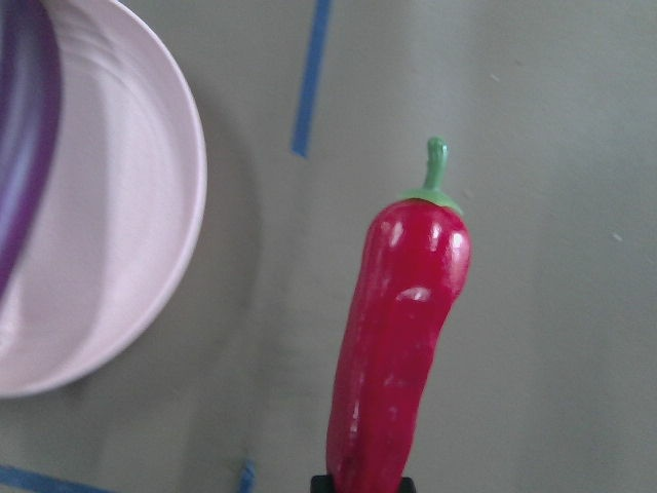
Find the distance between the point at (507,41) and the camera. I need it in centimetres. 28.1cm.
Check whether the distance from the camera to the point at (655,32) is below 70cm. Yep.
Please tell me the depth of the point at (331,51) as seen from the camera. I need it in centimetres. 28.6cm.
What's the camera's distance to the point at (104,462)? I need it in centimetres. 26.3cm.
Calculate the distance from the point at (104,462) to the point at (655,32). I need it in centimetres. 39.9cm.
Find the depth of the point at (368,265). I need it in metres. 0.139m.
